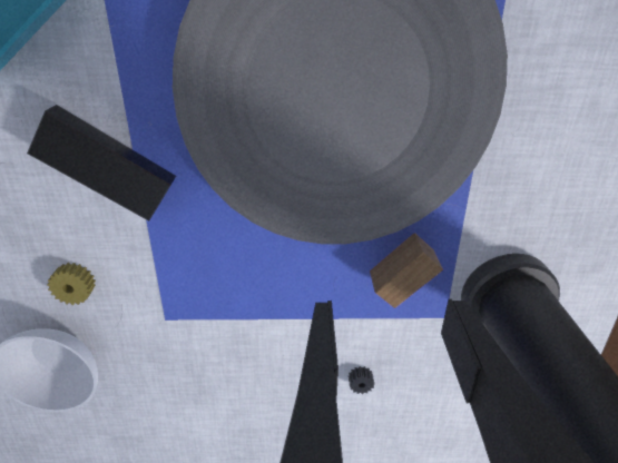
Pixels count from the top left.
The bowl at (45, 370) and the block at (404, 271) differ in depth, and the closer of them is the block.
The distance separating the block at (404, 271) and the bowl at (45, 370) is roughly 40.3 cm.
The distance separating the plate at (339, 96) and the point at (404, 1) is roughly 8.0 cm.
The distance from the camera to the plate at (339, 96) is 37.5 cm.
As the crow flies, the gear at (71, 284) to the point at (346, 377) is 30.5 cm.
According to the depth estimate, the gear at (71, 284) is 44.1 cm from the camera.
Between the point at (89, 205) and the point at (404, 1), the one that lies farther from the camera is the point at (89, 205).
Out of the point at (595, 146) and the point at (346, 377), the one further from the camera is the point at (346, 377).
